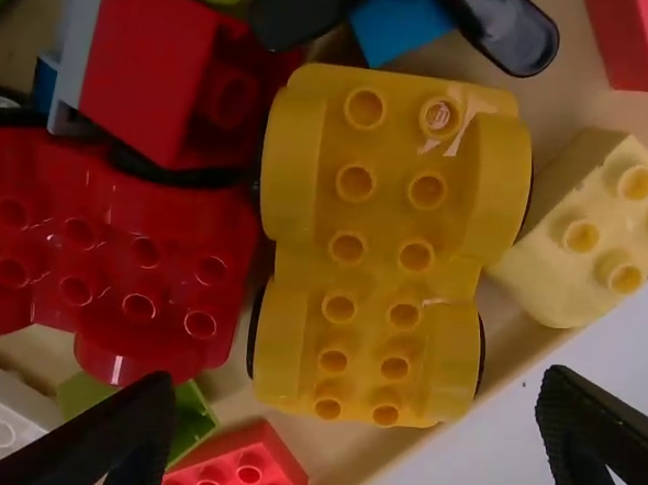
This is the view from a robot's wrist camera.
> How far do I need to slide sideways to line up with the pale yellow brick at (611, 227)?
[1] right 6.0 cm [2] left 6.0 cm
1
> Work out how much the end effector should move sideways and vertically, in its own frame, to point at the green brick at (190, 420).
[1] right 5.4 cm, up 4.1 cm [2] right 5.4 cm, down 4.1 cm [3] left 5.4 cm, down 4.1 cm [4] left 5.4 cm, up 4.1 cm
3
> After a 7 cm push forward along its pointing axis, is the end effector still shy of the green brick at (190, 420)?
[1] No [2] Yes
1
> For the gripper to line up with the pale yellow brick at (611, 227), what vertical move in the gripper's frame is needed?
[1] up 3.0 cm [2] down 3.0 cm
1
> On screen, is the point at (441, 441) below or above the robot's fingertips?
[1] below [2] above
1
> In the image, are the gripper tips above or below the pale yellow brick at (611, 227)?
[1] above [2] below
2
